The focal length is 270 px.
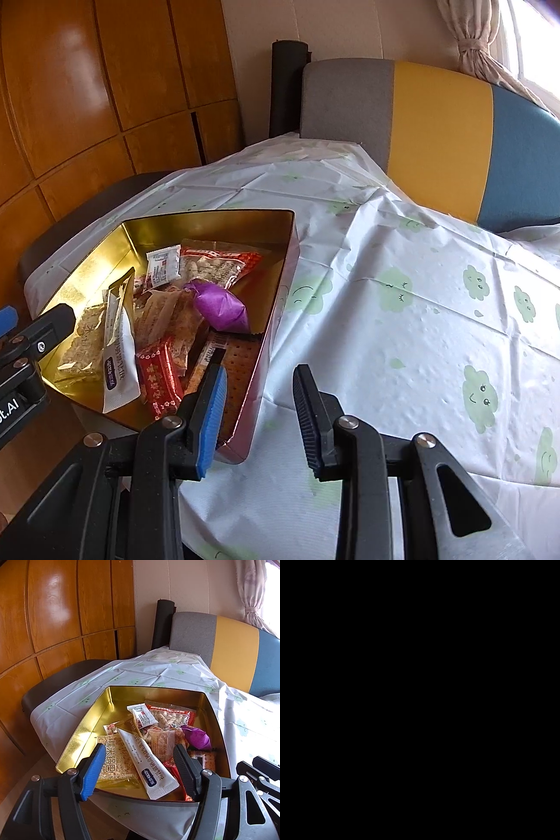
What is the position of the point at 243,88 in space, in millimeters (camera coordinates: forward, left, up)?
(1198, 177, 1078)

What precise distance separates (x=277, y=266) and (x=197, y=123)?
113.1 centimetres

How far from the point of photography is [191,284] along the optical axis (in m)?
0.218

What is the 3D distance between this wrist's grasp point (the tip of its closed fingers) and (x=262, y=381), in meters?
0.071

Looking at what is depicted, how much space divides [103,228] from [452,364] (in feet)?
2.133

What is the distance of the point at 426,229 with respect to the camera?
351 millimetres

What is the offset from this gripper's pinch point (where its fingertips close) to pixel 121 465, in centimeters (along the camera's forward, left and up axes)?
(-7.2, 3.7, -0.8)

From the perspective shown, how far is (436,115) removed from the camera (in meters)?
0.658

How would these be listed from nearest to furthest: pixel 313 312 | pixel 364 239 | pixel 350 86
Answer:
pixel 313 312, pixel 364 239, pixel 350 86

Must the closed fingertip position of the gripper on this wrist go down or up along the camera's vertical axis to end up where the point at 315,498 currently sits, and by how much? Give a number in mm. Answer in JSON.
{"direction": "down", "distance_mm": 98}

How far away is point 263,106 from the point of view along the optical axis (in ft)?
4.041

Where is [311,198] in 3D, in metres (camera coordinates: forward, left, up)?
(0.447, -0.055, 0.143)

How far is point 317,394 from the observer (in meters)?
0.092

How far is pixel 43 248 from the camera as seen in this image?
486mm

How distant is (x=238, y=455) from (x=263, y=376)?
2.45 inches

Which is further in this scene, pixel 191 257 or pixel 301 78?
pixel 301 78

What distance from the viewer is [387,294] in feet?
0.881

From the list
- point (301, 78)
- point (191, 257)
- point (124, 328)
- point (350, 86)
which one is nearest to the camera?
point (124, 328)

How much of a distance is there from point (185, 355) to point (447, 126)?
99.4cm

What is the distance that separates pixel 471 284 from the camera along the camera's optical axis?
278 millimetres

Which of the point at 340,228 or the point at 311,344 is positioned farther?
the point at 340,228

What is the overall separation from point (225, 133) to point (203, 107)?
211mm

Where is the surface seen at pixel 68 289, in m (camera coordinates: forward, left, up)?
(0.261, 0.272, -0.006)

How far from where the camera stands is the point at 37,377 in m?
0.061

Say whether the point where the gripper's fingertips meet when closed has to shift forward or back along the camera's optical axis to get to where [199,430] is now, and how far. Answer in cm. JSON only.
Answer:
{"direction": "back", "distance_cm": 5.6}

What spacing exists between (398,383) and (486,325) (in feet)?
0.474
